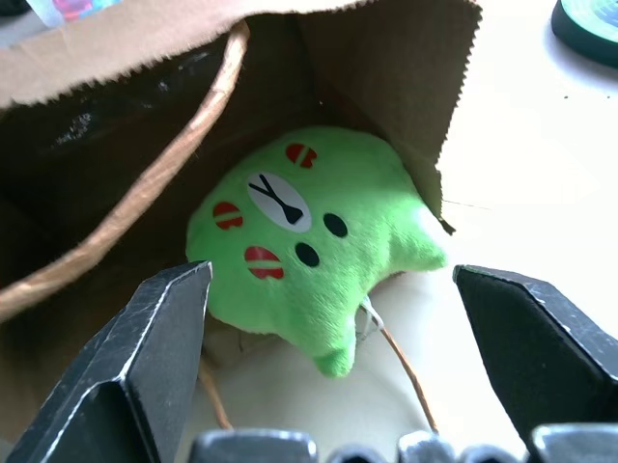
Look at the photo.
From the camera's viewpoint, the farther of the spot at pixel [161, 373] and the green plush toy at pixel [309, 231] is the green plush toy at pixel [309, 231].
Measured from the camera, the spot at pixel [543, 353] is 7 cm away.
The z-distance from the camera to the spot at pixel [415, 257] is 15 cm.
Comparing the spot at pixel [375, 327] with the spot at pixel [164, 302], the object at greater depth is the spot at pixel [375, 327].
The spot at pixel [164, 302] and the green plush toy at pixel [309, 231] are 8 cm apart.
